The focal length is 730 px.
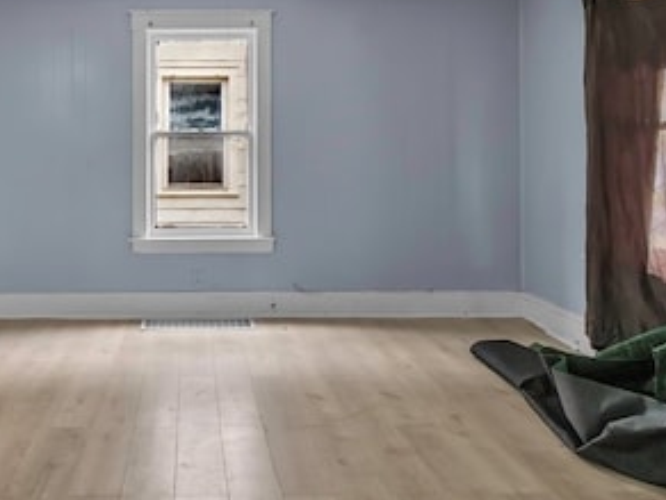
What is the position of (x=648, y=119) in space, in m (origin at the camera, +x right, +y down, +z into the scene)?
(1.61, -0.70, 4.12)

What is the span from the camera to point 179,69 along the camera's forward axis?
20.4 feet

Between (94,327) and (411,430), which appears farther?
(94,327)

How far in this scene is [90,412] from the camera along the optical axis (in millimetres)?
3424

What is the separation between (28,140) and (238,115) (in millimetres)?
1662

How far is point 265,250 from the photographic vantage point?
5.46 meters

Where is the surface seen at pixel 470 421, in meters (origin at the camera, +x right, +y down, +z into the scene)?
(0.61, 0.77, 3.65)

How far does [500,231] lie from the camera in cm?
576

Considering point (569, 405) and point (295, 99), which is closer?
point (569, 405)

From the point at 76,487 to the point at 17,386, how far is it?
128 cm

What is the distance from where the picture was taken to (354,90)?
216 inches

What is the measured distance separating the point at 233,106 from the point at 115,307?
1.88m

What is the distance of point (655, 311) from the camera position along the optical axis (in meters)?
4.20

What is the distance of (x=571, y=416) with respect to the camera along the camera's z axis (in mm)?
3530

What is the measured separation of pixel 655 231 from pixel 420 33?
2241mm

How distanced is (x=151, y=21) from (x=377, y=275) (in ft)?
8.32

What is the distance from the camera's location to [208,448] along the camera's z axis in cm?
311

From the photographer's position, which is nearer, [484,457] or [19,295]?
[484,457]

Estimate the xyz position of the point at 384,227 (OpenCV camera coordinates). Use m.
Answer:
(0.36, -0.19, 5.63)

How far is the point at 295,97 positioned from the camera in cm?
539

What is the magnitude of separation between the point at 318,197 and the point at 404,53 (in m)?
1.26
